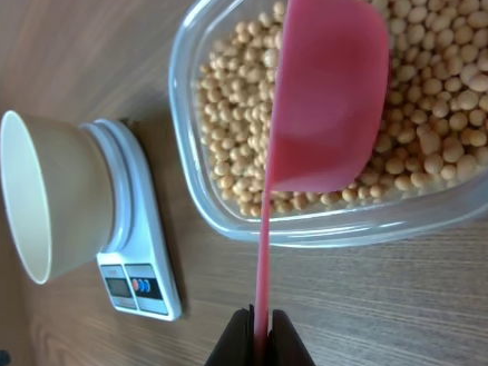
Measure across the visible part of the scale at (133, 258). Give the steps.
Physical span ~ 21.5 cm
Edges: (101, 119), (146, 316)
Span in pixels = sqrt((146 - 101)**2 + (316 - 119)**2) = 202 px
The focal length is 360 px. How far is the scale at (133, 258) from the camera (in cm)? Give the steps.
Depth = focal length * physical span / span in pixels = 360 * 21.5 / 202 = 38.3 cm
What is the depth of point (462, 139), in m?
0.127
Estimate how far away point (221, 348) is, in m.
0.070
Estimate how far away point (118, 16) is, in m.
0.373
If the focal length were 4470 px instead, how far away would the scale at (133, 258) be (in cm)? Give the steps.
Depth = focal length * physical span / span in pixels = 4470 * 21.5 / 202 = 475.8 cm
